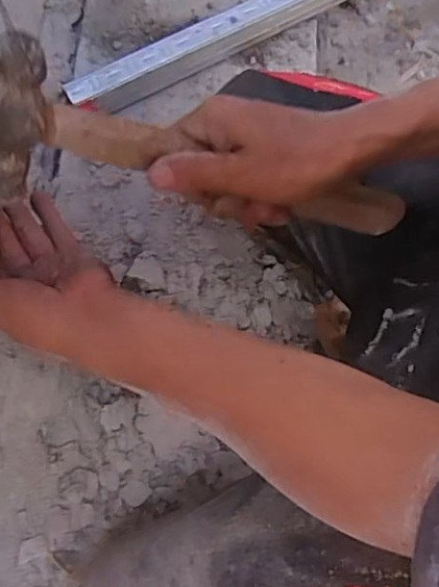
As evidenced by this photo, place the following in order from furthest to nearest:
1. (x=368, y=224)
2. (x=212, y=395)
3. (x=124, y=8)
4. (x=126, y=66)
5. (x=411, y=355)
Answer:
(x=124, y=8)
(x=126, y=66)
(x=411, y=355)
(x=368, y=224)
(x=212, y=395)

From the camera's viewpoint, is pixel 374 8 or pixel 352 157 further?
pixel 374 8

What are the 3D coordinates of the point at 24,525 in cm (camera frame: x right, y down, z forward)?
(-19.6, 23.3, 56.6)

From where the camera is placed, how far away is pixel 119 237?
638mm

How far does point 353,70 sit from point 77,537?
0.759 metres

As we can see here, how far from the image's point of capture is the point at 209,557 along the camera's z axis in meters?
0.457

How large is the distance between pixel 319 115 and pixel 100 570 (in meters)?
0.419

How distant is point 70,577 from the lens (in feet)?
1.875

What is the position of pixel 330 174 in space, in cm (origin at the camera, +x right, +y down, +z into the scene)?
(6.8, -7.2, 36.0)

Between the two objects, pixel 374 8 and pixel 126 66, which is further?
pixel 374 8

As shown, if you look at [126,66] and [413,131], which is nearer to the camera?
[413,131]

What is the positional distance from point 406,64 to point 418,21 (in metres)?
0.096

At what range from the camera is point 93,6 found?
29.04 inches

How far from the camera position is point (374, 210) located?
17.02 inches

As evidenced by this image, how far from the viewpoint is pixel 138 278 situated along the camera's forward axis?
617mm

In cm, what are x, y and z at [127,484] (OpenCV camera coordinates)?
(-9.9, 20.6, 60.9)

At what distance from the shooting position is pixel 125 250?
632 millimetres

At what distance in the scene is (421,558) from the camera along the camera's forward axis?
274 mm

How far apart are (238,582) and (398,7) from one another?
87.9 centimetres

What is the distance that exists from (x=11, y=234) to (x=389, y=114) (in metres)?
0.276

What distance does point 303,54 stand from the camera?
0.750 metres

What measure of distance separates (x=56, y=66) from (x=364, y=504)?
2.014 ft

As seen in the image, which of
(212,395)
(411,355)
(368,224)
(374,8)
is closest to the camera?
(212,395)
